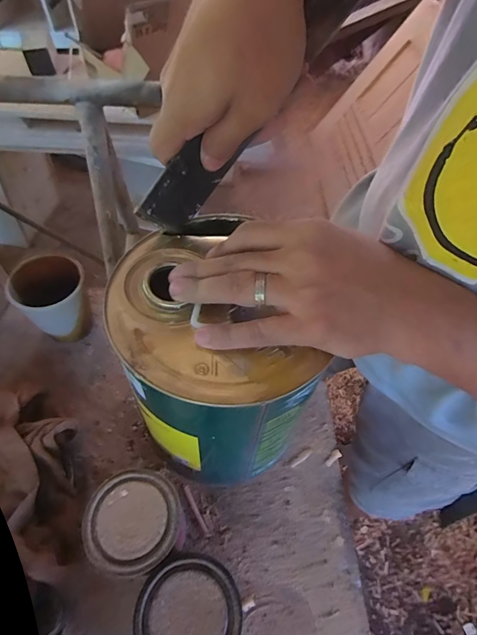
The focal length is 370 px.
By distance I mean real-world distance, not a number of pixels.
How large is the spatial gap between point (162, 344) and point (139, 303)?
0.037m

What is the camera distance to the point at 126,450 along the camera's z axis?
382mm

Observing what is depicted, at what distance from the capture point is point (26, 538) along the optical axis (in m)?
0.285

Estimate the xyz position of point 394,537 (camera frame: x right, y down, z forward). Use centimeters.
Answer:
(42.2, 59.7, 99.8)

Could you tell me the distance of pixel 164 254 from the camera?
10.97 inches

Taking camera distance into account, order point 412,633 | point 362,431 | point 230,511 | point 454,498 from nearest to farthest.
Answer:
point 230,511
point 454,498
point 362,431
point 412,633

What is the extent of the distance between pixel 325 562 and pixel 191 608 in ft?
0.465

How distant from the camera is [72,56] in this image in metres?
1.265

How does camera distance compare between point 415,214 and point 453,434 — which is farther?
point 453,434

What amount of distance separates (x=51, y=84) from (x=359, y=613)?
917mm

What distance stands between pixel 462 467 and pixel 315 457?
176 mm

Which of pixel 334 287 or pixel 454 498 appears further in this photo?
pixel 454 498

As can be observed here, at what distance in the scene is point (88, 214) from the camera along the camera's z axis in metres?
1.759

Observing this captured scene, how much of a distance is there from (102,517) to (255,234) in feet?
0.783

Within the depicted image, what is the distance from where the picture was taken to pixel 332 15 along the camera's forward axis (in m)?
0.214

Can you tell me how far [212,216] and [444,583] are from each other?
111.8 centimetres

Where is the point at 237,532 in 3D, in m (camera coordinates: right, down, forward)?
(-0.001, 0.201, 0.343)

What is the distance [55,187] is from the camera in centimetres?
161.7

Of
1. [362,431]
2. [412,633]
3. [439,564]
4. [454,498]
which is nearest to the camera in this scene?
[454,498]

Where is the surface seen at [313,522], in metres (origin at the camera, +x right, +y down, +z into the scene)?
(0.072, 0.197, 0.354)

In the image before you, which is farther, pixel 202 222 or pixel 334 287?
pixel 202 222

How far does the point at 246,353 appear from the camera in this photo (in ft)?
0.772

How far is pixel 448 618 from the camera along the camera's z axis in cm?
88.7
